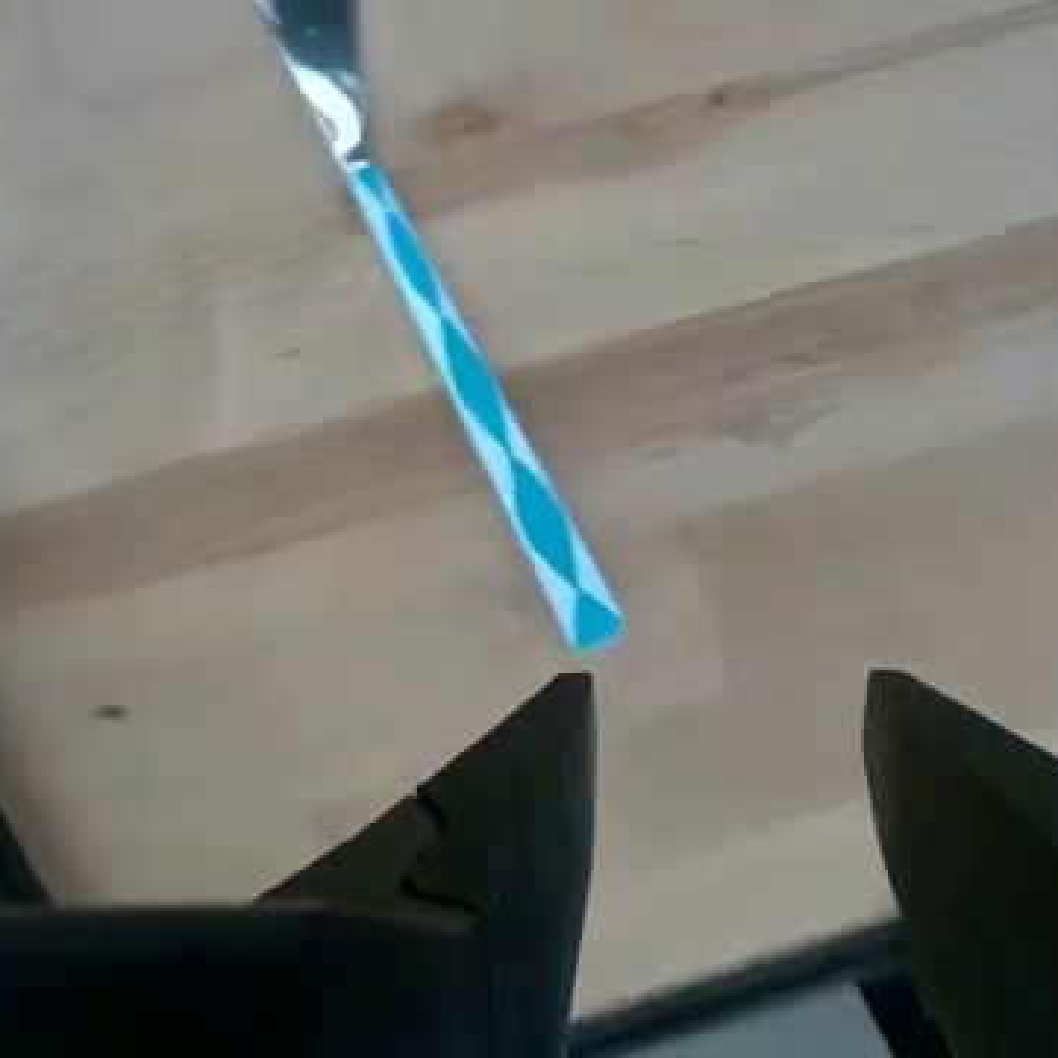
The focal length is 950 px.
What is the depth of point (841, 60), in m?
0.21
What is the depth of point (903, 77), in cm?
21.2
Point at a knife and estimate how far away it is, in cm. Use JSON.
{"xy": [339, 98], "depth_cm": 19.6}
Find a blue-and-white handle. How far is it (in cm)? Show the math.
Location: (574, 586)
Endpoints: (363, 163), (603, 644)
Span in pixels = sqrt((603 - 363)^2 + (644 - 163)^2) = 538 px
Actual span: about 12.2 cm
Distance = focal length * actual span / span in pixels = 950 * 12.2 / 538 = 21.5 cm
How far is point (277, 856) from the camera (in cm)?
24.5
